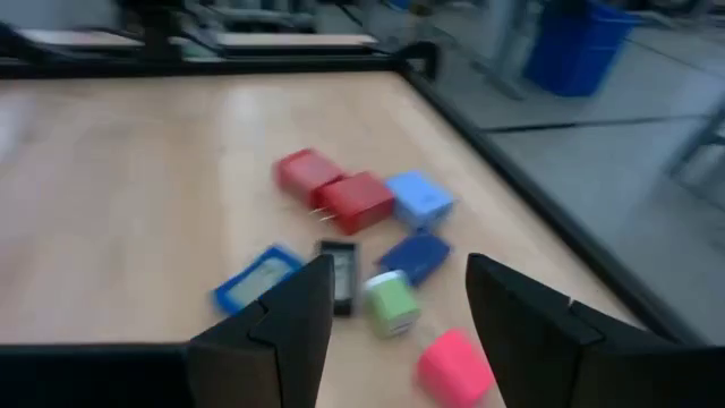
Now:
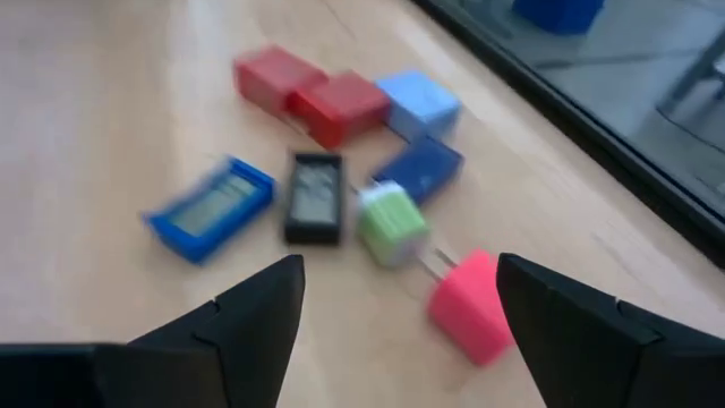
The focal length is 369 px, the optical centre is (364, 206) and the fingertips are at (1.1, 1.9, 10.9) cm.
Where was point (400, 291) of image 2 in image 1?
[396, 357]
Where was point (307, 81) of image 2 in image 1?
[332, 180]
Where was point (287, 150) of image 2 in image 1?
[314, 236]
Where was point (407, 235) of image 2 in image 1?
[402, 313]
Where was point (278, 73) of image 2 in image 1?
[310, 174]
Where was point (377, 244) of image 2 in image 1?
[379, 320]
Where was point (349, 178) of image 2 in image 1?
[361, 260]
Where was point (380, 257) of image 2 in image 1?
[381, 330]
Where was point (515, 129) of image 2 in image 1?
[501, 219]
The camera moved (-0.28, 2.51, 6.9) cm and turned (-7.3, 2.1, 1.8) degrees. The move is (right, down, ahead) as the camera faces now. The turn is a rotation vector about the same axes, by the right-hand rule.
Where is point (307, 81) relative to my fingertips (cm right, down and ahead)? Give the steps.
In image 1: (332, 180)
Lens distortion: small
Corrected for the turn = (332, 180) rotated by (7.3, -2.1, -1.8) degrees = (316, 133)
Shift in y = 133 - 81 = 52 px
Pixels from centre = 133 - 206 = -73 px
Depth = (focal length * move down - pixels from centre * move ahead) / shift = (369 * 2.51 - (-73) * 6.9) / 52 = (926.19 - (-503.7)) / 52 = 1429.89 / 52 = 27.5 cm
Right of the camera = (x - centre x) * depth / focal length = (307 - 364) * 27.5 / 369 = -4.2 cm
Down from the camera = (y - centre y) * depth / focal length = (81 - 206) * 27.5 / 369 = -9.3 cm
Offset = (right, down, depth) - fingertips = (-4.2, -9.3, 27.5) - (1.1, 1.9, 10.9) = (-5.3, -11.2, 16.6) cm
Would the fingertips close on that exact spot? no
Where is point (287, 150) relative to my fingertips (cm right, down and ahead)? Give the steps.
In image 1: (314, 236)
Lens distortion: small
Corrected for the turn = (314, 236) rotated by (7.3, -2.1, -1.8) degrees = (301, 191)
Shift in y = 191 - 150 = 41 px
Pixels from centre = 191 - 206 = -15 px
Depth = (focal length * move down - pixels from centre * move ahead) / shift = (369 * 2.51 - (-15) * 6.9) / 41 = (926.19 - (-103.5)) / 41 = 1029.69 / 41 = 25.1 cm
Right of the camera = (x - centre x) * depth / focal length = (287 - 364) * 25.1 / 369 = -5.2 cm
Down from the camera = (y - centre y) * depth / focal length = (150 - 206) * 25.1 / 369 = -3.8 cm
Offset = (right, down, depth) - fingertips = (-5.2, -3.8, 25.1) - (1.1, 1.9, 10.9) = (-6.3, -5.7, 14.2) cm
Would the fingertips close on that exact spot? no
